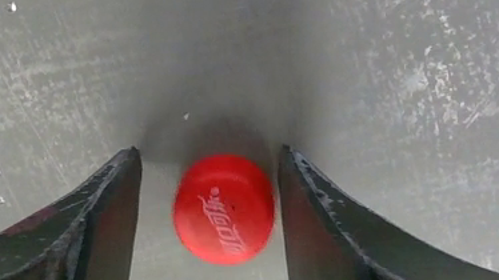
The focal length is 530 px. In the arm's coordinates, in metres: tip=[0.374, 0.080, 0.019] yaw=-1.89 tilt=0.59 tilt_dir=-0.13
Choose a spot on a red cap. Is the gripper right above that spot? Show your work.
Red cap: pixel (226, 199)
Going straight down, the gripper lands at: (210, 160)
Gap right in the picture ≈ 0.005 m
Gap up in the picture ≈ -0.007 m
Picture right, in the arm's axes = (cos(yaw), sin(yaw)) = (cos(-1.89), sin(-1.89)) = (-0.314, -0.949)
Picture up, in the arm's axes = (-sin(yaw), cos(yaw)) = (0.949, -0.314)
Move = gap right × picture right + gap up × picture up = 0.005 × (-0.314, -0.949) + (-0.007) × (0.949, -0.314) = (-0.008, -0.003) m
New position = tip + move = (0.374, 0.080) + (-0.008, -0.003) = (0.366, 0.077) m
Length of the move = √((-0.008)² + (-0.003)²) = 0.009 m
Lined up (within 0.02 m)? 0.009 < 0.02, so yes
